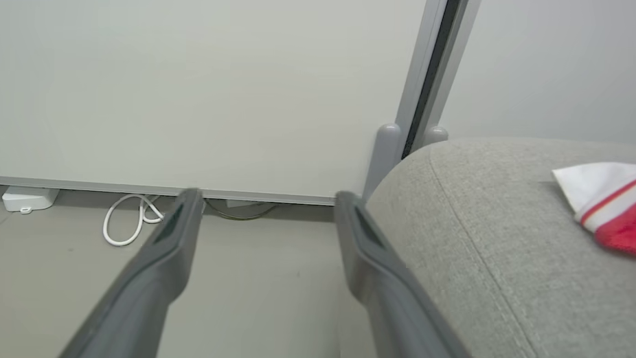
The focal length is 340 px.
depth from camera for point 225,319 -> Roughly 50.1 cm.
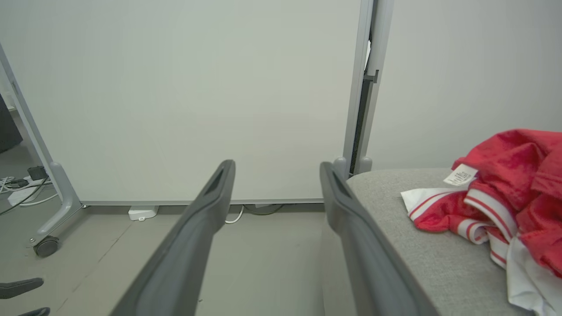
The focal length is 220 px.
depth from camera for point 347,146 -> Roughly 66.5 cm.
